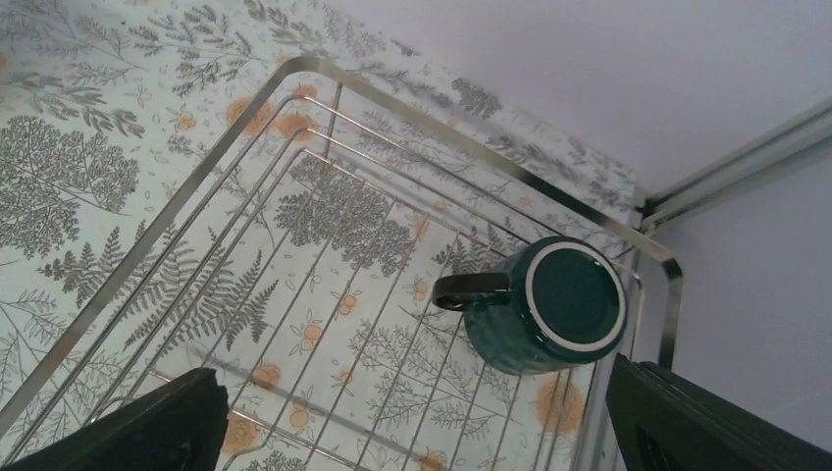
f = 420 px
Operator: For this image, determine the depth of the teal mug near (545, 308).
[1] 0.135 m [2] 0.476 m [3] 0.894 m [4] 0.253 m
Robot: [4] 0.253 m
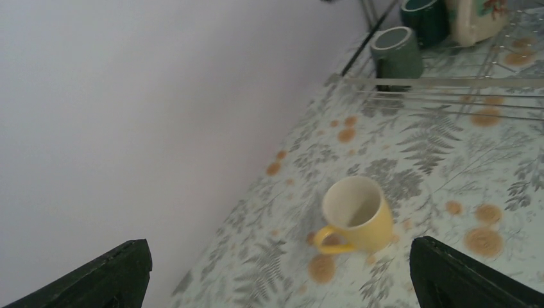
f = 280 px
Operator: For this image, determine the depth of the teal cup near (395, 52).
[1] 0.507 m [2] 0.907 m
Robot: [1] 0.507 m
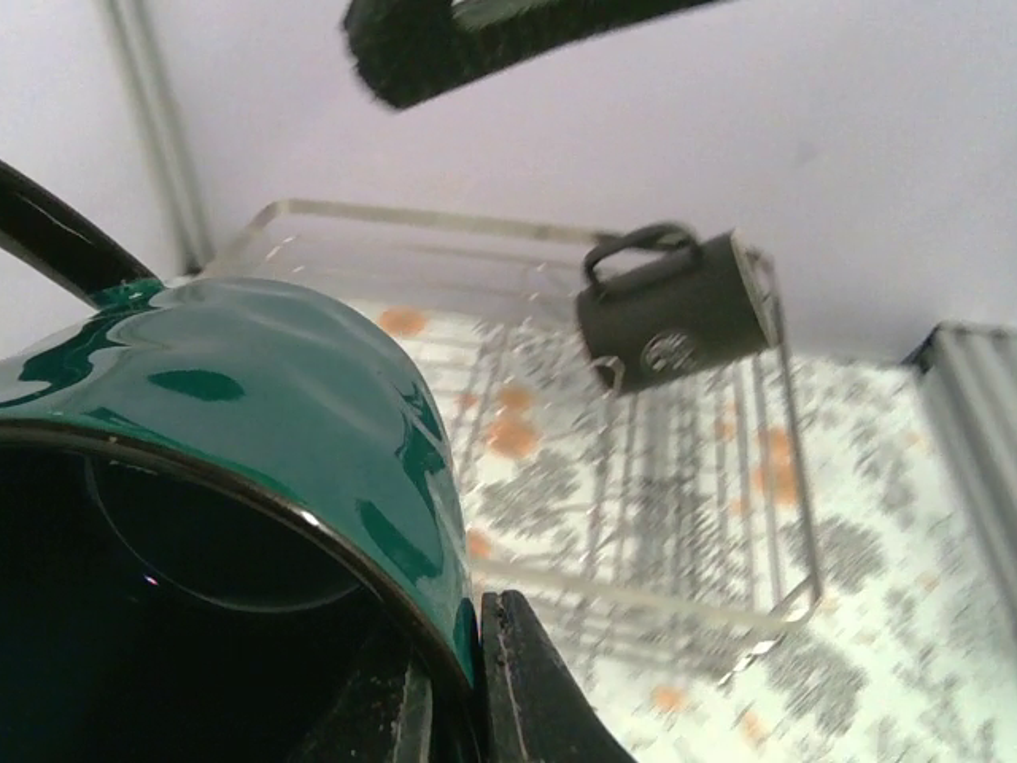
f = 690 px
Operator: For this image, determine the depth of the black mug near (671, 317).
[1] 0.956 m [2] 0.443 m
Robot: [2] 0.443 m
